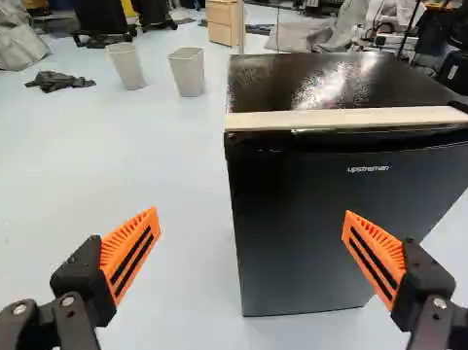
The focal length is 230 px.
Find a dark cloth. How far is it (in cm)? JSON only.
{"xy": [48, 81], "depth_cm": 237.6}
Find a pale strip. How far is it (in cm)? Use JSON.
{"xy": [415, 115], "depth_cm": 40.4}
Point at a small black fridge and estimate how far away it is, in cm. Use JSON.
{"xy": [392, 171], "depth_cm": 40.2}
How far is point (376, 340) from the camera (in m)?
0.807
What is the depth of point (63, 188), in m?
1.370
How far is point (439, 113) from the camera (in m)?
0.409
